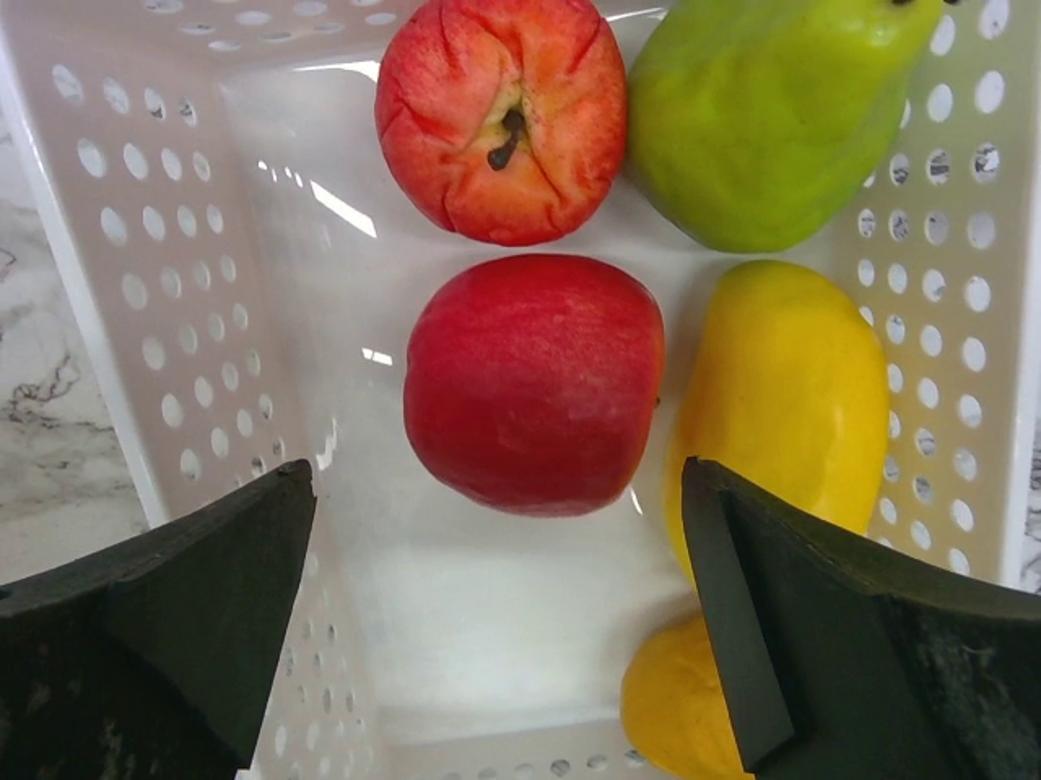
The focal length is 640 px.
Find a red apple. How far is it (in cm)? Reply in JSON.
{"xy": [500, 93], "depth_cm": 14.2}
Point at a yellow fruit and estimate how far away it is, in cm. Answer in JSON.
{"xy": [786, 402], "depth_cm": 17.7}
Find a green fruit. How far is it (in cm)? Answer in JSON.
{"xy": [768, 101], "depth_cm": 13.3}
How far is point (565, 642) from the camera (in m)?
0.257
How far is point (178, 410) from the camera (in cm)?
15.7
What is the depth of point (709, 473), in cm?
13.3
